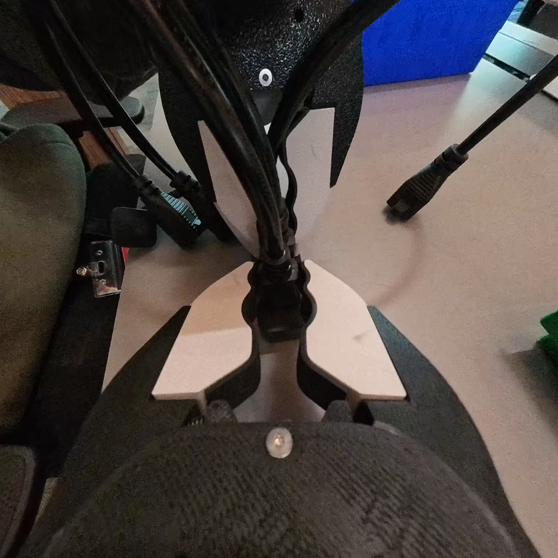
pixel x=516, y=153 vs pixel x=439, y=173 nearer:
pixel x=439, y=173
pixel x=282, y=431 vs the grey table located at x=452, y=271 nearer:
pixel x=282, y=431
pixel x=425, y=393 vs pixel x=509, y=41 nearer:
pixel x=425, y=393
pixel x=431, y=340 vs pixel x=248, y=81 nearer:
pixel x=248, y=81
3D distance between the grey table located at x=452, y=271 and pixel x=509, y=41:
609 millimetres
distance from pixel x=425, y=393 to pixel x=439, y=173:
197 millimetres
